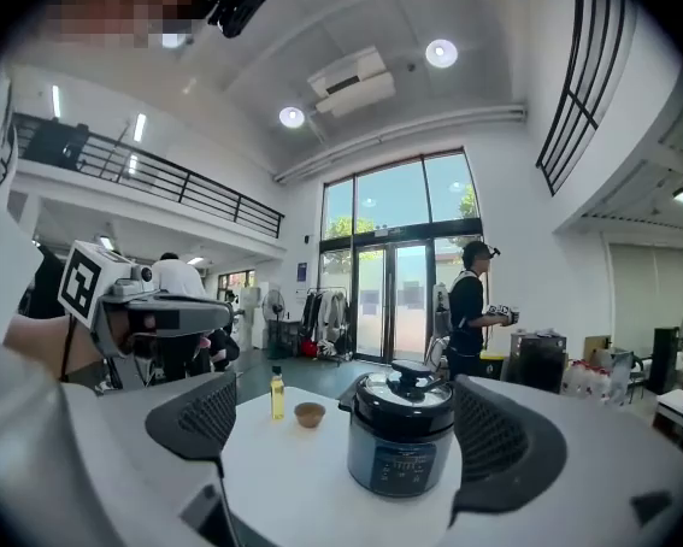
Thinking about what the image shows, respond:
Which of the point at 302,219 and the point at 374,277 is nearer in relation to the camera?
the point at 374,277

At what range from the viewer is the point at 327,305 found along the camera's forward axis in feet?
14.278

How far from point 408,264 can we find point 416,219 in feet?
3.704

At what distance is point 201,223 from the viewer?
12.113ft

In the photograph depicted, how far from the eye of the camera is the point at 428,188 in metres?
4.188

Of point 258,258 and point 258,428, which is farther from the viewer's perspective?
point 258,258

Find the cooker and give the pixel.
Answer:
(402, 447)

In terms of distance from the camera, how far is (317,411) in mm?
652

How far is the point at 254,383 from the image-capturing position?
2.658 m

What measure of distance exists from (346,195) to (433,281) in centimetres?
365.0

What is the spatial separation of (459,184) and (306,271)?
15.488ft

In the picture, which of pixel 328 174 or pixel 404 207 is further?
pixel 328 174

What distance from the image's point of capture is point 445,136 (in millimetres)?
3720

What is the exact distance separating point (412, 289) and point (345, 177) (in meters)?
4.136

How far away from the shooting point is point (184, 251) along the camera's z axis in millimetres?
5263

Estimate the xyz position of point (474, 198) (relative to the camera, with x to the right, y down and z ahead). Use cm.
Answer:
(304.2, -178.8, 357.6)

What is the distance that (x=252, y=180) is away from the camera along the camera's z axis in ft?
17.532

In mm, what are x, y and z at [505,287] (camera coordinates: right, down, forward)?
(3157, 203, 2831)
